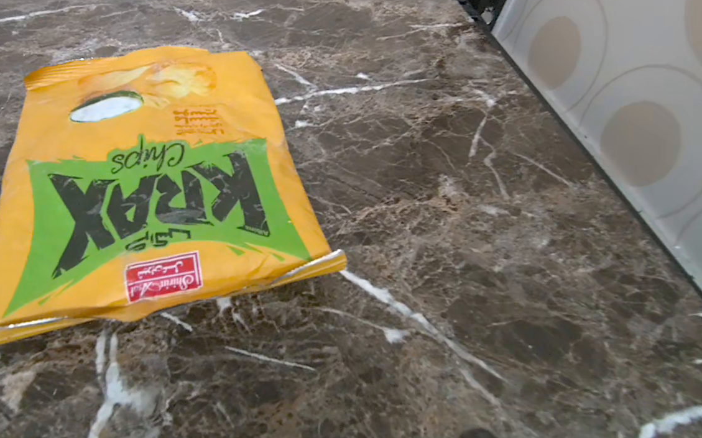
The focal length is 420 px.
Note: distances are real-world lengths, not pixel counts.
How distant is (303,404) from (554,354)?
11.7 centimetres

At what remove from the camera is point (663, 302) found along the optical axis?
9.74 inches

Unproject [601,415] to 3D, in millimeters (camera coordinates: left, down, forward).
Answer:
(-99, 76, 202)

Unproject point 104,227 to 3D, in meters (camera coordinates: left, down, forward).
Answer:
(0.114, 0.003, 0.174)

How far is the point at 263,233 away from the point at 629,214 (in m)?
0.215

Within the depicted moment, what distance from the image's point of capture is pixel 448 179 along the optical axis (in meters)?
0.270

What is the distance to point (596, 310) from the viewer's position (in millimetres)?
235

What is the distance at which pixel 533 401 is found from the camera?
0.198 metres

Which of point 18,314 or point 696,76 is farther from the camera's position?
point 696,76

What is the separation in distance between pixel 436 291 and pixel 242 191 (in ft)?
0.345

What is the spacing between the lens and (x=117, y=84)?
8.97 inches

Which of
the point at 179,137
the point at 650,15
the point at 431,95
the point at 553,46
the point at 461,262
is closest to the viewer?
the point at 179,137

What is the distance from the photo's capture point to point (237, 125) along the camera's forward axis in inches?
9.18

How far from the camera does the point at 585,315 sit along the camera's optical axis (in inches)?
9.11

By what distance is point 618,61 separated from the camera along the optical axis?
1.226 feet

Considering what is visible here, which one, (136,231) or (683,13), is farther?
(683,13)

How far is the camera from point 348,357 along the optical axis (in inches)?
7.42

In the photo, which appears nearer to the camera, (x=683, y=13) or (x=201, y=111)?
(x=201, y=111)

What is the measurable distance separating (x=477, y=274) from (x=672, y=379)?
8.6 centimetres

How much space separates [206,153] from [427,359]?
0.462ft

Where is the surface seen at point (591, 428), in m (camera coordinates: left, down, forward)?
(-0.093, 0.079, 0.198)

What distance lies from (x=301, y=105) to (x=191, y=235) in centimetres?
13.4

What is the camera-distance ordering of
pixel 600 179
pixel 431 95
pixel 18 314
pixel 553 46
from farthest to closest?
1. pixel 553 46
2. pixel 431 95
3. pixel 600 179
4. pixel 18 314
